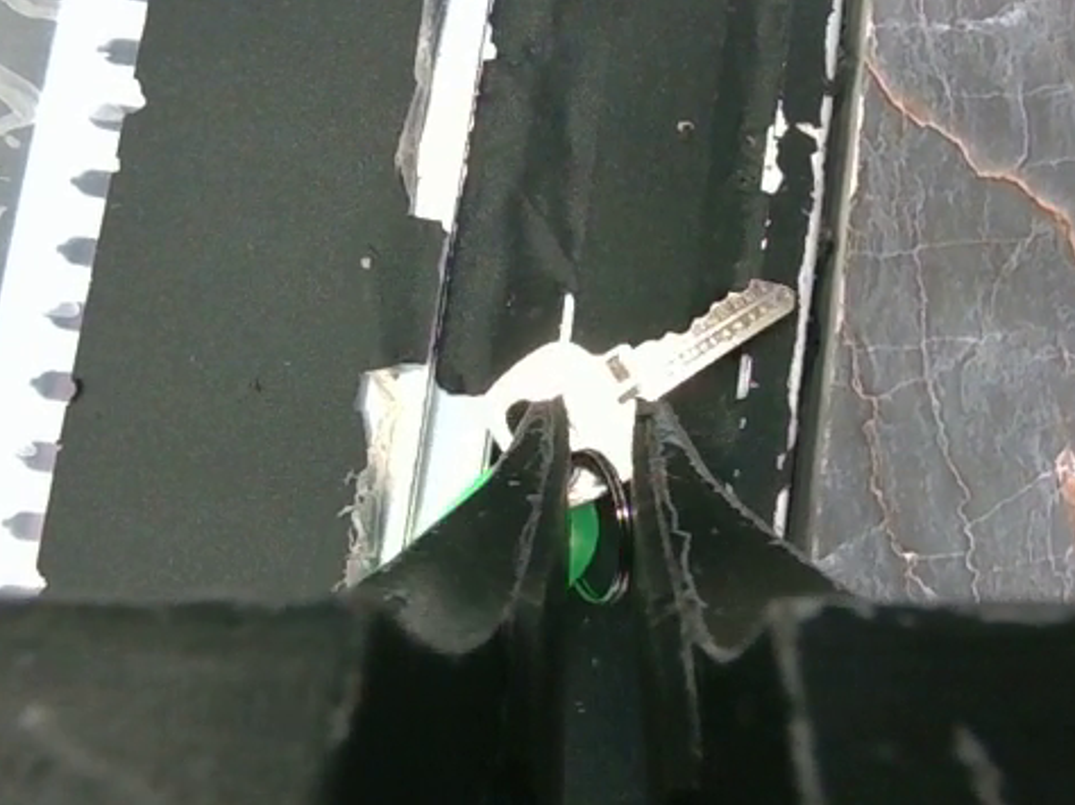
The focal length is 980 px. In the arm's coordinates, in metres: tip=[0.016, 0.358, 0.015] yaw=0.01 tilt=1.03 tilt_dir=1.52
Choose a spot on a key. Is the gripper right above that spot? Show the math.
Key: pixel (629, 375)
Spot straight below the gripper: (600, 420)
Offset right in the image ≈ 0.005 m
Offset up in the image ≈ 0.007 m
Image right, in the arm's axes = (cos(yaw), sin(yaw)) = (cos(0.01), sin(0.01)) = (1.000, 0.010)
Image up, in the arm's axes = (-sin(yaw), cos(yaw)) = (-0.010, 1.000)
Move = offset right · image right + offset up · image up = 0.005 · (1.000, 0.010) + 0.007 · (-0.010, 1.000) = (0.005, 0.007) m
Goal = tip + move = (0.016, 0.358) + (0.005, 0.007) = (0.021, 0.365) m
Length of the move = √(0.005² + 0.007²) = 0.009 m
Lined up (within 0.02 m)? 0.009 < 0.02, so yes
